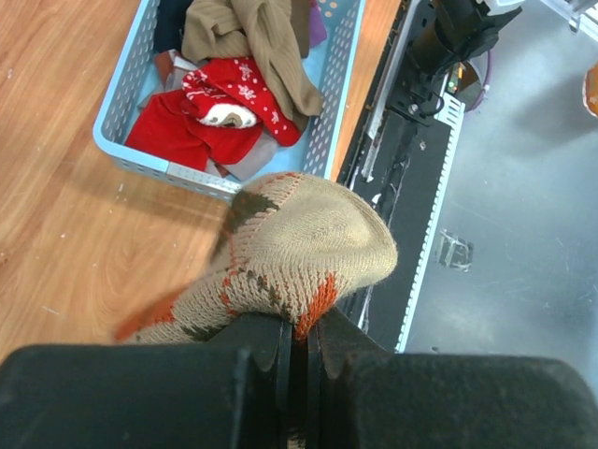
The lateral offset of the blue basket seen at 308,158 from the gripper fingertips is 0.5 centimetres to the right.
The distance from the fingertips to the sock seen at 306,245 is 4.7 centimetres.
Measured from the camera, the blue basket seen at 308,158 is 45.1 centimetres away.
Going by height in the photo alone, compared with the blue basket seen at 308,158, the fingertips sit lower.
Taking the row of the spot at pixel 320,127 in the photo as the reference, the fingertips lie below it.
